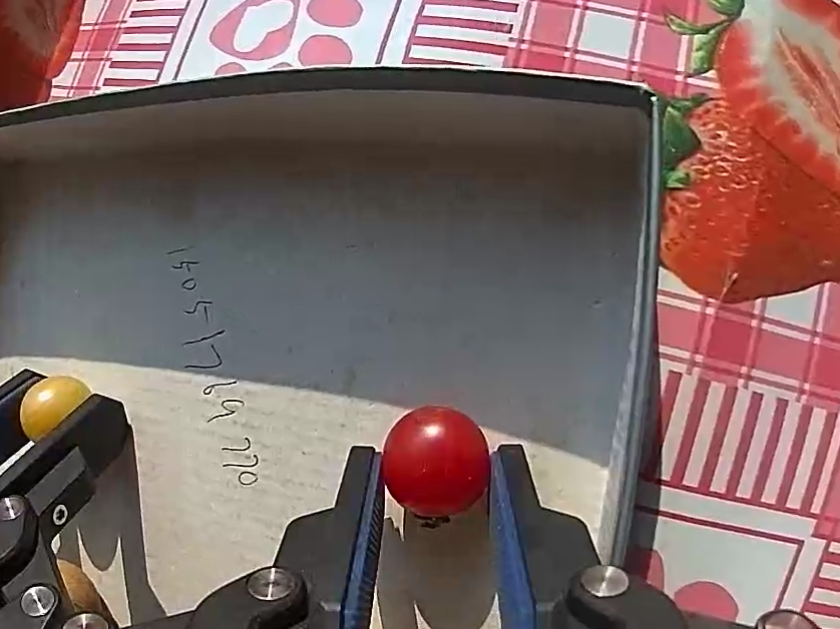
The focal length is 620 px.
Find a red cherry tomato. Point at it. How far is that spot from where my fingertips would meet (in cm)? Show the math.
Where the fingertips would meet: at (434, 481), depth ≈ 12.9 cm
Red cherry tomato: at (436, 452), depth ≈ 11.3 cm
Ahead = object depth - fingertip depth = 11.3 - 12.9 = -1.6 cm
Right of the fingertips ≈ 0.0 cm
Down from the fingertips ≈ -1.0 cm
Total distance = √(ahead² + right² + down²) = √((-1.6)² + 0.0² + (-1.0)²) = 1.9 cm
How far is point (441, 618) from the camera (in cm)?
12.9
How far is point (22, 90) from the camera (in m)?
0.18
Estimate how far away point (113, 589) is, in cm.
15.1
